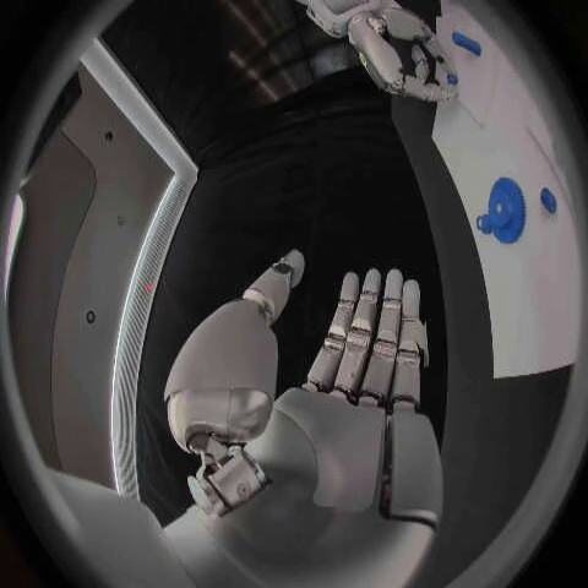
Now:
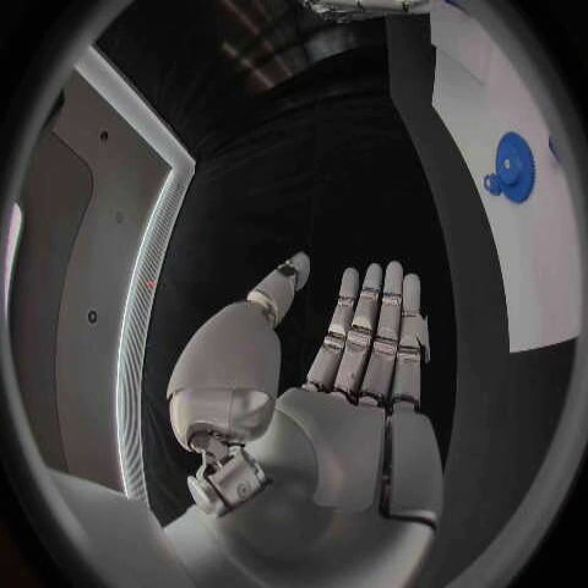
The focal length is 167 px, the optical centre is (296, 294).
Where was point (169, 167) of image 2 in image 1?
[172, 172]
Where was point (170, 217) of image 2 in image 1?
[172, 222]
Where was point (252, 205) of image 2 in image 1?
[254, 216]
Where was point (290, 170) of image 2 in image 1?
[292, 184]
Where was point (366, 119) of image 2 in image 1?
[367, 136]
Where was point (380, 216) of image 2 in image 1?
[377, 233]
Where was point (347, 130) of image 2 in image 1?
[348, 146]
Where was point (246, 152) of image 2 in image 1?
[249, 163]
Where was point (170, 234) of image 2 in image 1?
[171, 239]
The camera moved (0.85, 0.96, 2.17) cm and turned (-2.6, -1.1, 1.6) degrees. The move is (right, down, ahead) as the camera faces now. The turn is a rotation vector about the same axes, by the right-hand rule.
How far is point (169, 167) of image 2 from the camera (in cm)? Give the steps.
In image 1: (172, 172)
Lens distortion: too large to triangulate
Estimated depth ≈ 112.5 cm
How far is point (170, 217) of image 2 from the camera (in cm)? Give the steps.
In image 1: (172, 222)
Lens distortion: too large to triangulate
Estimated depth ≈ 120.6 cm
